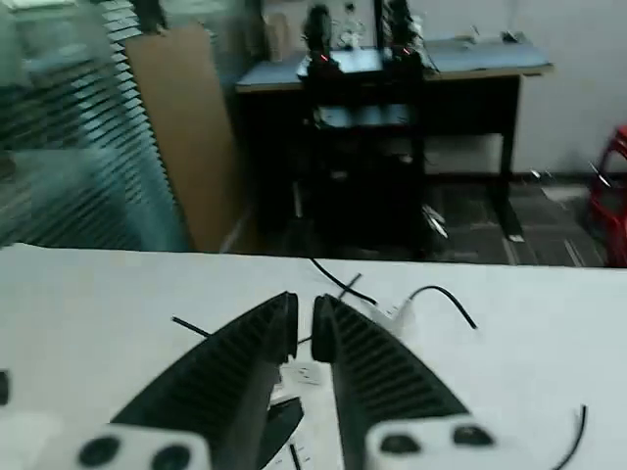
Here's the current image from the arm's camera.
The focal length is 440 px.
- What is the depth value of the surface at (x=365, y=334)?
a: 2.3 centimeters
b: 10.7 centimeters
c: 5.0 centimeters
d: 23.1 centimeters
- b: 10.7 centimeters
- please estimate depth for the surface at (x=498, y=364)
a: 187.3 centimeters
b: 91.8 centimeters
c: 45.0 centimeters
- c: 45.0 centimeters
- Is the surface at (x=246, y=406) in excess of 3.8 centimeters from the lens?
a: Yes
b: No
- a: Yes
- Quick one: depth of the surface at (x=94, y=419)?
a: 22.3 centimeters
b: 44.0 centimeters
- b: 44.0 centimeters
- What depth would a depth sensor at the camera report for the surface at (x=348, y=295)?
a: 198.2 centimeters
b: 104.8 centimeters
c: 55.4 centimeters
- c: 55.4 centimeters
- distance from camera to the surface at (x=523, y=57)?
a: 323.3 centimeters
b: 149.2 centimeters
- b: 149.2 centimeters
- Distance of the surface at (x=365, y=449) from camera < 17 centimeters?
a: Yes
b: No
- a: Yes
